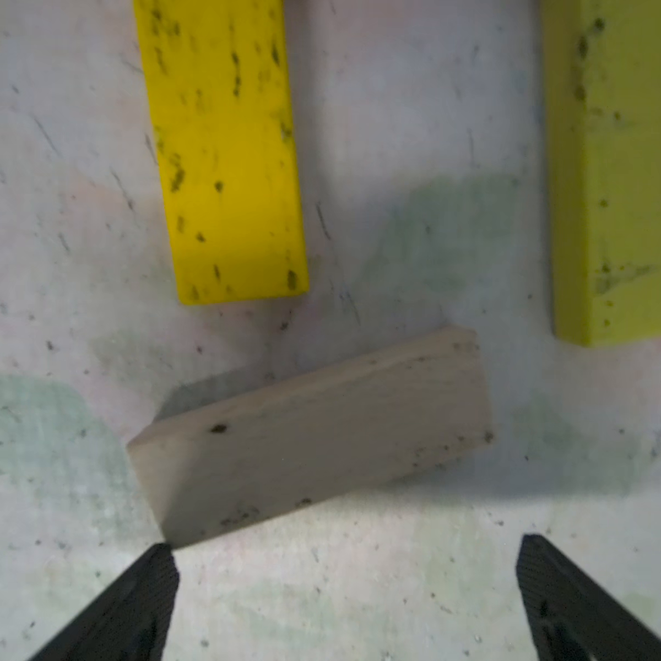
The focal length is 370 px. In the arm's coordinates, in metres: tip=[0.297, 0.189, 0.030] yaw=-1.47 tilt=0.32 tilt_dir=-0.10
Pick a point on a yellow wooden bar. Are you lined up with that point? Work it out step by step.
Yellow wooden bar: at (210, 44)
Where the gripper would land: (337, 512)
Offset right in the image ≈ -0.027 m
Offset up in the image ≈ 0.109 m
Image right, in the arm's axes = (cos(yaw), sin(yaw)) = (cos(-1.47), sin(-1.47)) = (0.101, -0.995)
Image up, in the arm's axes = (-sin(yaw), cos(yaw)) = (0.995, 0.101)
Move = offset right × image right + offset up × image up = -0.027 × (0.101, -0.995) + 0.109 × (0.995, 0.101) = (0.106, 0.038) m
New position = tip + move = (0.297, 0.189) + (0.106, 0.038) = (0.403, 0.227) m
Distance to move = √(0.106² + 0.038²) = 0.113 m
Lined up (within 0.02 m)? 0.113 ≥ 0.02, so no
